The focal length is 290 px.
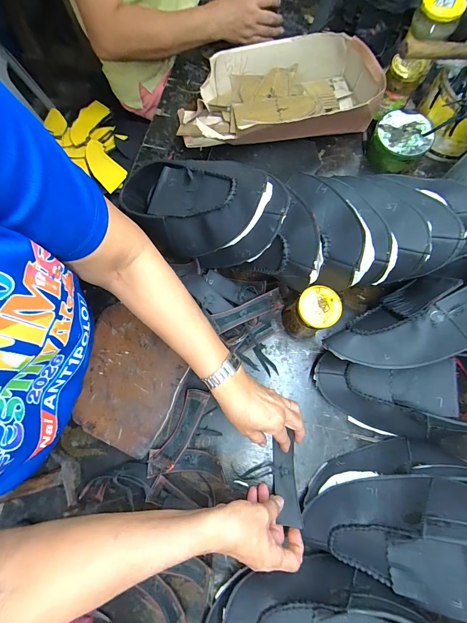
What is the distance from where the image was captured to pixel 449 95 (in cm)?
46.2

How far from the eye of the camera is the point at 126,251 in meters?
0.304

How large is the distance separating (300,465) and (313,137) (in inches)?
23.01

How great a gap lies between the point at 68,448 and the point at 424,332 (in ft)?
1.774

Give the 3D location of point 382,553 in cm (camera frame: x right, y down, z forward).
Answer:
(17.9, 29.1, 34.6)

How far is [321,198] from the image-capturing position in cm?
37.6

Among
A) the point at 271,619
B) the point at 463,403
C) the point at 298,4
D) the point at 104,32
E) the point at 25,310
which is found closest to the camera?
the point at 25,310

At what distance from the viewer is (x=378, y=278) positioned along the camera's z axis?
1.193ft

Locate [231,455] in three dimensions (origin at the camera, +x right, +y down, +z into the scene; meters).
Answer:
(-0.003, 0.221, 0.442)

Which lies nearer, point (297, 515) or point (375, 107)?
point (297, 515)

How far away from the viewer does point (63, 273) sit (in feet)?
0.840

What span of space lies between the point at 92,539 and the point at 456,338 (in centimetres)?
47.8

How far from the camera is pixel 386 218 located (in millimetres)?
360

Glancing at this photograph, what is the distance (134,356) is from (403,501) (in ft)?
1.372

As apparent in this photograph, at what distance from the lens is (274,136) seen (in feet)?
1.690

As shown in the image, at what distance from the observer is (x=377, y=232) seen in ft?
1.154

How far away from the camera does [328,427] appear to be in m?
0.452

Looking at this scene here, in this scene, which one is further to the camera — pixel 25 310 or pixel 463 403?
pixel 463 403

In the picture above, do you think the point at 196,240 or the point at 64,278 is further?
the point at 196,240

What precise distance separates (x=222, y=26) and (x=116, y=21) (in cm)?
21.2

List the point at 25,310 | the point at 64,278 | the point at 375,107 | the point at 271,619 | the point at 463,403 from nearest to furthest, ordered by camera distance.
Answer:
the point at 25,310
the point at 64,278
the point at 271,619
the point at 463,403
the point at 375,107

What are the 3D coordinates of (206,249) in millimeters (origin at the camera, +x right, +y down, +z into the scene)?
(-40, -93, 430)

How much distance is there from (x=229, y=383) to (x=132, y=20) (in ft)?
2.396
